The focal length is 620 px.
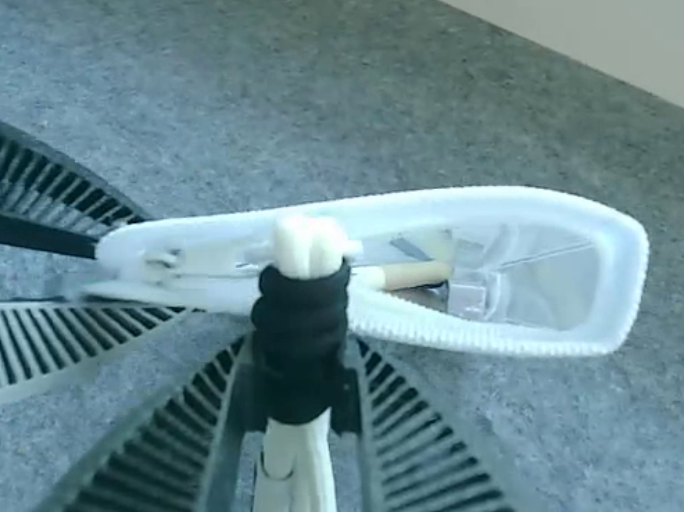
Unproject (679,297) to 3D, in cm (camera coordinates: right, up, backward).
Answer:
(18.8, -2.3, -35.3)

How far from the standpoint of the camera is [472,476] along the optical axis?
89 millimetres

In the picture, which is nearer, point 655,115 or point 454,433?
point 454,433

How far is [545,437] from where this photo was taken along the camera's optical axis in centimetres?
29.7

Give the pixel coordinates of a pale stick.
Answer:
[409, 274]

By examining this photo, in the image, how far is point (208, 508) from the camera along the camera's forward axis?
0.085m

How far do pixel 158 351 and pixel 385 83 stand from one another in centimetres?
26.3

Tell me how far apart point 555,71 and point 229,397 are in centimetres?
45.4

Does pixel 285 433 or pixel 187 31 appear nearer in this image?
pixel 285 433

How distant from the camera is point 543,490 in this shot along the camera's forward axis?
0.924 ft

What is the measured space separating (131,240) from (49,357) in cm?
3.1

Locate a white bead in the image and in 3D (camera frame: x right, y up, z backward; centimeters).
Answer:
[308, 243], at (-0.6, 0.2, -10.6)

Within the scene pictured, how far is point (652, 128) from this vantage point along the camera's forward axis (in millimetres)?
447

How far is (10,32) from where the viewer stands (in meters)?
0.477

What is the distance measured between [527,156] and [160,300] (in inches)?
12.85

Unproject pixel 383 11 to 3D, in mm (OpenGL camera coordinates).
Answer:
(35, 208, -525)

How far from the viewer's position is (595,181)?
409mm

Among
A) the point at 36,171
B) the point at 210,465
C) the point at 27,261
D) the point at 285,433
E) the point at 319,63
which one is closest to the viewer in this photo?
the point at 210,465

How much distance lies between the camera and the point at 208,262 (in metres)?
0.144
